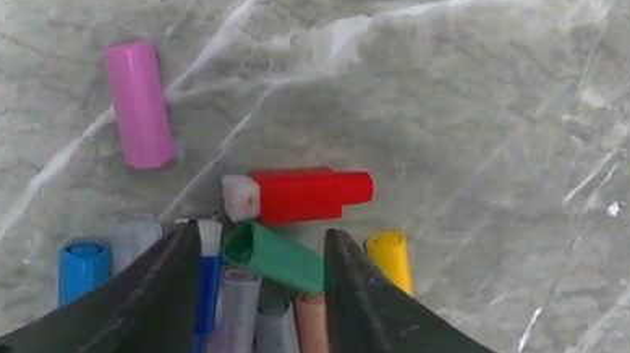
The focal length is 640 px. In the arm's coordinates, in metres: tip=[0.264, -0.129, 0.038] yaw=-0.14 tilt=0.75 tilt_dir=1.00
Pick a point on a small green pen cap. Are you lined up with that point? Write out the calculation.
Small green pen cap: pixel (269, 255)
Where the gripper would land if lowered straight down: (242, 221)
Error right in the picture ~ 0.007 m
Error up in the picture ~ -0.009 m
Picture right, in the arm's axes = (cos(yaw), sin(yaw)) = (cos(-0.14), sin(-0.14)) = (0.990, -0.140)
Picture up, in the arm's axes = (-sin(yaw), cos(yaw)) = (0.140, 0.990)
Move = error right * picture right + error up * picture up = 0.007 * (0.990, -0.140) + (-0.009) * (0.140, 0.990) = (0.006, -0.010) m
New position = tip + move = (0.264, -0.129) + (0.006, -0.010) = (0.270, -0.139) m
Distance to move = sqrt(0.006**2 + (-0.010)**2) = 0.012 m
Lined up (within 0.02 m)? 0.012 < 0.02, so yes
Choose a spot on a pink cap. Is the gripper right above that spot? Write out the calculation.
Pink cap: pixel (136, 88)
Where the gripper would land if lowered straight down: (242, 221)
Error right in the picture ~ -0.025 m
Error up in the picture ~ 0.035 m
Picture right, in the arm's axes = (cos(yaw), sin(yaw)) = (cos(-0.14), sin(-0.14)) = (0.990, -0.140)
Picture up, in the arm's axes = (-sin(yaw), cos(yaw)) = (0.140, 0.990)
Move = error right * picture right + error up * picture up = -0.025 * (0.990, -0.140) + 0.035 * (0.140, 0.990) = (-0.020, 0.038) m
New position = tip + move = (0.264, -0.129) + (-0.020, 0.038) = (0.244, -0.091) m
Distance to move = sqrt((-0.020)**2 + 0.038**2) = 0.043 m
Lined up (within 0.02 m)? 0.043 >= 0.02, so no
